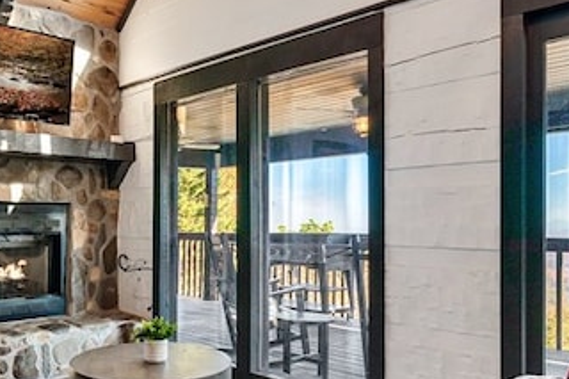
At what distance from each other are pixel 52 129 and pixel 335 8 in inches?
95.1

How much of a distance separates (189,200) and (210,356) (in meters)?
1.79

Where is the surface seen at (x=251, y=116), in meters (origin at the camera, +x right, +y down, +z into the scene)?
(-0.23, -0.48, 3.84)

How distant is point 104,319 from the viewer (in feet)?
14.2

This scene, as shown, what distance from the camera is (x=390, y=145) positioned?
315 centimetres

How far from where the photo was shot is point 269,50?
372cm

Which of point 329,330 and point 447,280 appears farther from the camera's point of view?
point 329,330

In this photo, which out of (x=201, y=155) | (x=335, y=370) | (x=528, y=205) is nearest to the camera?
(x=528, y=205)

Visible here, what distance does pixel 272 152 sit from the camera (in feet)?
12.4

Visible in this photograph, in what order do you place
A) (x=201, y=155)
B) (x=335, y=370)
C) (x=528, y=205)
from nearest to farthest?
(x=528, y=205)
(x=335, y=370)
(x=201, y=155)

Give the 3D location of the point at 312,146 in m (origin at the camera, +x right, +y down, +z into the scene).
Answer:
(0.15, -0.26, 3.61)

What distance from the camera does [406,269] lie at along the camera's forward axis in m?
3.05

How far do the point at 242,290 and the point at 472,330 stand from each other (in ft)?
4.92

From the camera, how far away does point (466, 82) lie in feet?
9.53

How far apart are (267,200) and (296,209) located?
0.79 ft

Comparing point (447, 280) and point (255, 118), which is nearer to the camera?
point (447, 280)

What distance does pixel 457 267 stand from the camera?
9.45 ft

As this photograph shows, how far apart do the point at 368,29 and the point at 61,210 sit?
2776 millimetres

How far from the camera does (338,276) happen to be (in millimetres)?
3438

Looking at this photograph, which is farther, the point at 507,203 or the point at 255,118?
the point at 255,118

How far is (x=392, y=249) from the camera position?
3.11m

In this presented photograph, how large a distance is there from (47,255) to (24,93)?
131 cm

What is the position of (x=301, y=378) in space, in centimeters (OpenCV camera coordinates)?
(9, 118, 355)
